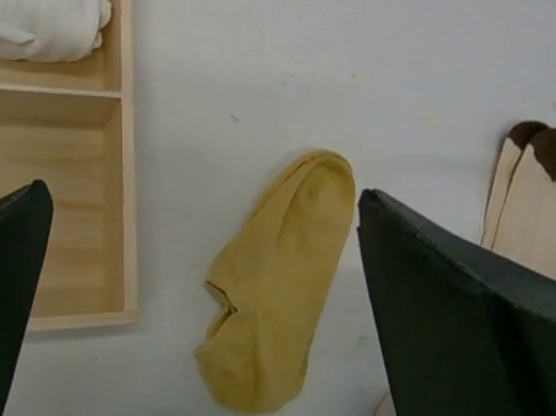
[request] How far do I shift left or right to line up with the white roll seen at 25,8?
[reply] Left by 9.8 centimeters.
[request] How far do I shift left or right to line up with the beige sock seen at 520,136?
[reply] Right by 24.1 centimeters.
[request] How far do I shift left or right to line up with the mustard sock seen at 271,277?
[reply] Right by 3.3 centimeters.
[request] if the hand moves 6 centimeters straight ahead, does it still fall short of the white roll seen at 25,8
[reply] Yes.
[request] Along the approach direction, how far is the mustard sock seen at 271,277 past the fingertips?
[reply] 6.8 centimeters.
